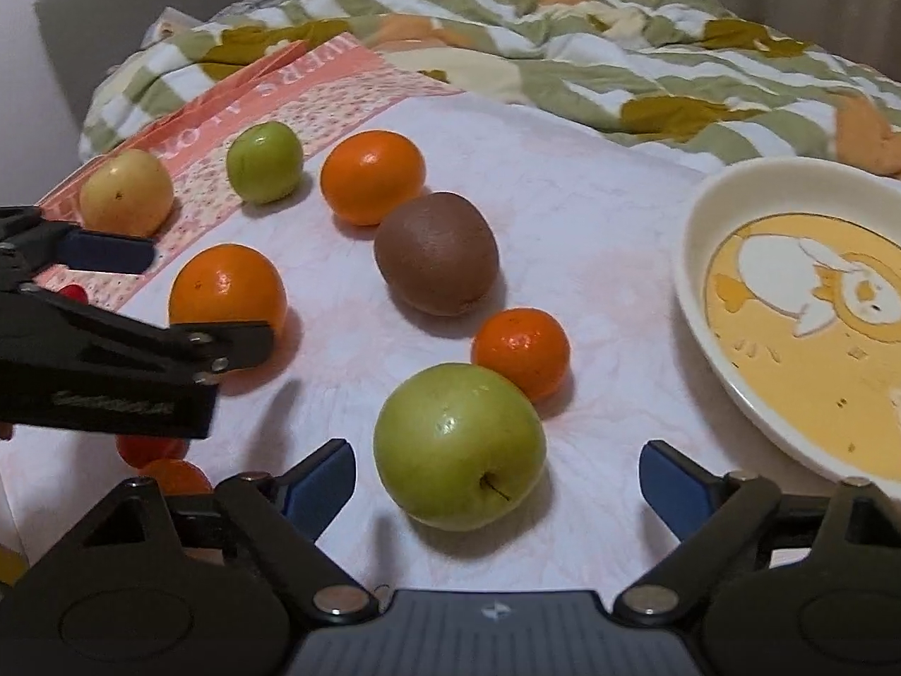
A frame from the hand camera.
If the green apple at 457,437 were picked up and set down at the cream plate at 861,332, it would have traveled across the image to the right.
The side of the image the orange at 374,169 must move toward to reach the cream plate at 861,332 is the right.
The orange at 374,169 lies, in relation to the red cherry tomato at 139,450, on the right side of it in the image.
